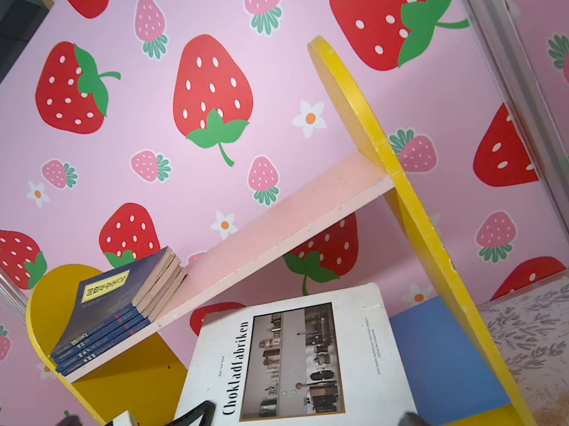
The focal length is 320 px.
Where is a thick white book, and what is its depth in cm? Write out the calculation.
Position in the image: (298, 368)
Endpoints: (177, 407), (402, 363)
Size in the image = √((402 − 177)² + (407 − 363)²) = 229 px
True size ≈ 25.5 cm
Depth = focal length × true size / size in the image = 320 × 25.5 / 229 = 35.6 cm
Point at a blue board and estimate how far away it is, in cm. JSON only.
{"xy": [456, 388], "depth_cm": 37.5}
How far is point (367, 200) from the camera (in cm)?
29.3
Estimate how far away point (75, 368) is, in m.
0.45
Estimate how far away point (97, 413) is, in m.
0.48
